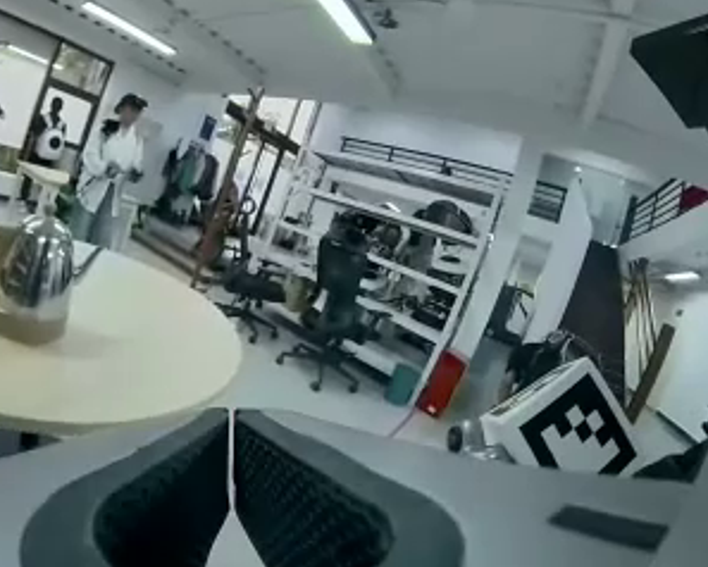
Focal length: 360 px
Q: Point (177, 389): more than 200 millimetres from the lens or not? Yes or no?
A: yes
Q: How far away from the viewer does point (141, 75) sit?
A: 435.5 centimetres
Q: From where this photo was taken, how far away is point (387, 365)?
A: 316.3 centimetres
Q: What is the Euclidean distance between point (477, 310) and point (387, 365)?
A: 102.3 centimetres
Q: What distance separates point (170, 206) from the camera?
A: 553.3 centimetres
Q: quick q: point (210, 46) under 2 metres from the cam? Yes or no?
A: no
